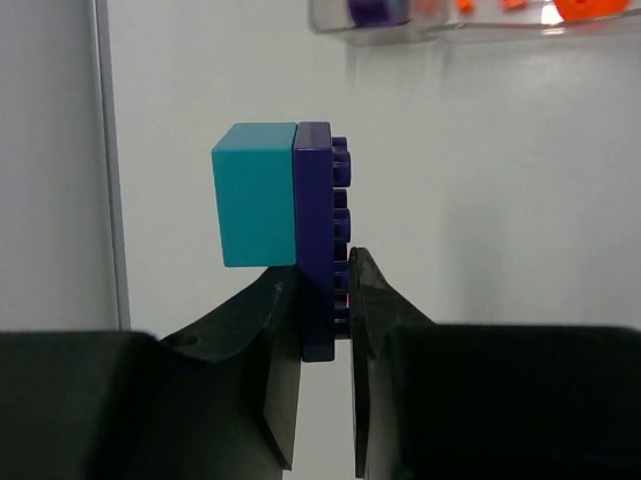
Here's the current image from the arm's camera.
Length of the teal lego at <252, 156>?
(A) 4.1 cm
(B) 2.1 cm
(A) 4.1 cm
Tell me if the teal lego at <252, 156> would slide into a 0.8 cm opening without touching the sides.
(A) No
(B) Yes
(A) No
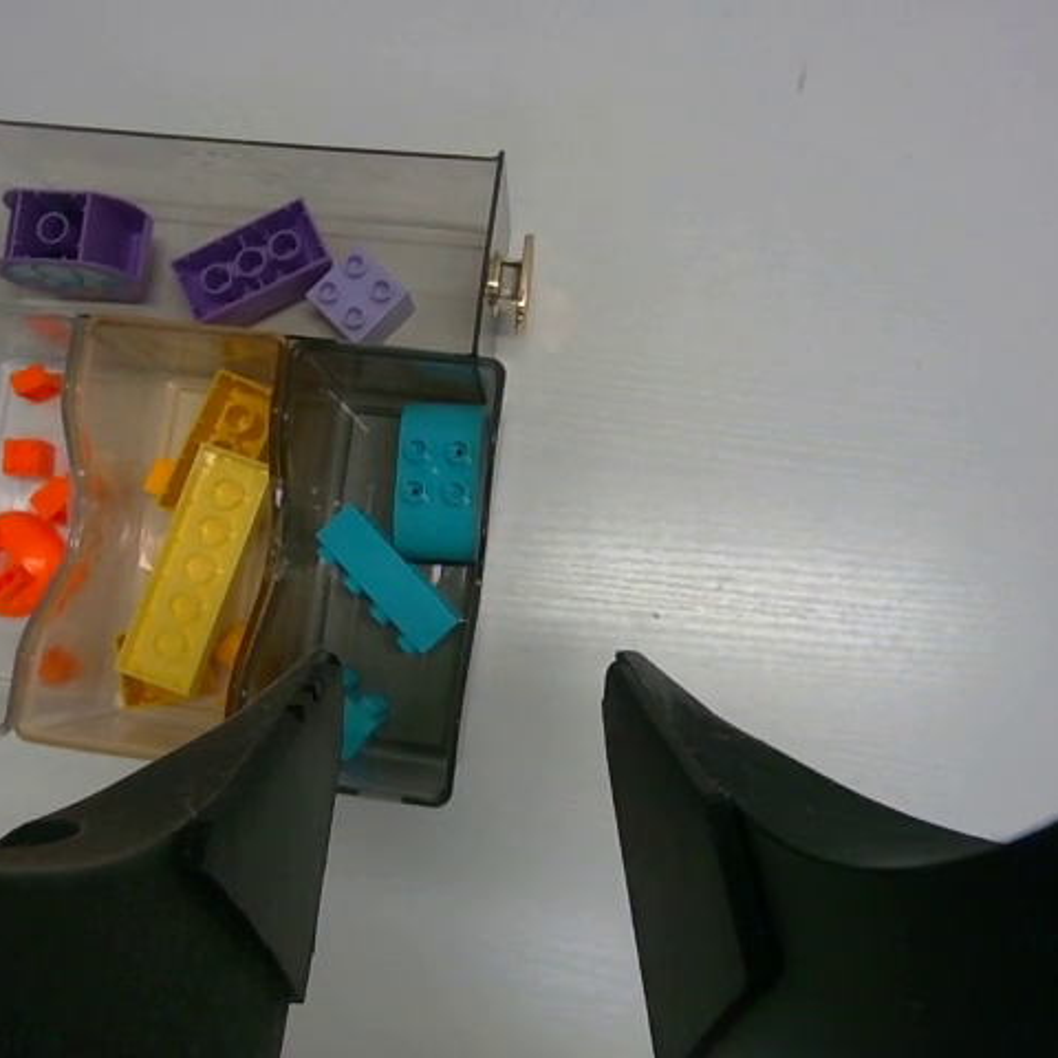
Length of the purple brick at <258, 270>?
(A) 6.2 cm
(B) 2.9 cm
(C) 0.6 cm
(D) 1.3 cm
(A) 6.2 cm
